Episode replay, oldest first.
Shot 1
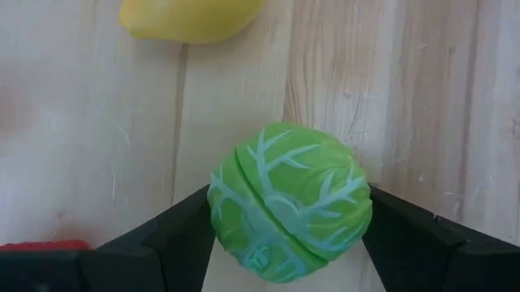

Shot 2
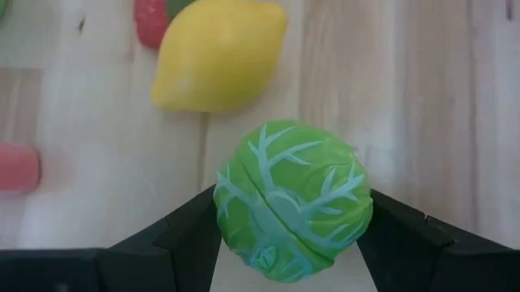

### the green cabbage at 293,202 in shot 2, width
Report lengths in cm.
5 centimeters

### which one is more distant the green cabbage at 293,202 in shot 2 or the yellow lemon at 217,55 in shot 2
the yellow lemon

